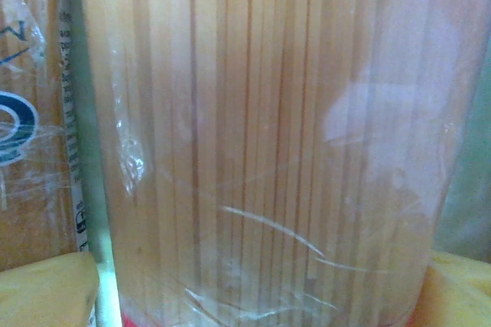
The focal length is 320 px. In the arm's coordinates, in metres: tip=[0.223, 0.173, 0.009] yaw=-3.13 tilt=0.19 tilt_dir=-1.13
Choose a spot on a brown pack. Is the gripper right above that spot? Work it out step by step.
Brown pack: at (11, 146)
Where the gripper would land: (239, 262)
Error right in the image ≈ -0.051 m
Error up in the image ≈ 0.041 m
Image right, in the arm's axes = (cos(yaw), sin(yaw)) = (cos(-3.13), sin(-3.13)) = (-1.000, -0.012)
Image up, in the arm's axes = (-sin(yaw), cos(yaw)) = (0.012, -1.000)
Move = error right * image right + error up * image up = -0.051 * (-1.000, -0.012) + 0.041 * (0.012, -1.000) = (0.051, -0.040) m
Target = tip + move = (0.223, 0.173) + (0.051, -0.040) = (0.274, 0.133) m
Distance to move = sqrt(0.051^2 + (-0.040)^2) = 0.065 m
Lined up (within 0.02 m)? 0.065 >= 0.02, so no
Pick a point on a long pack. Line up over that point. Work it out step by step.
Long pack: at (263, 146)
Where the gripper would land: (239, 262)
Error right in the image ≈ 0.006 m
Error up in the image ≈ 0.041 m
Image right, in the arm's axes = (cos(yaw), sin(yaw)) = (cos(-3.13), sin(-3.13)) = (-1.000, -0.012)
Image up, in the arm's axes = (-sin(yaw), cos(yaw)) = (0.012, -1.000)
Move = error right * image right + error up * image up = 0.006 * (-1.000, -0.012) + 0.041 * (0.012, -1.000) = (-0.006, -0.041) m
Target = tip + move = (0.223, 0.173) + (-0.006, -0.041) = (0.217, 0.132) m
Distance to move = sqrt((-0.006)^2 + (-0.041)^2) = 0.041 m
Lined up to begin with (within 0.02 m)? 0.041 >= 0.02, so no
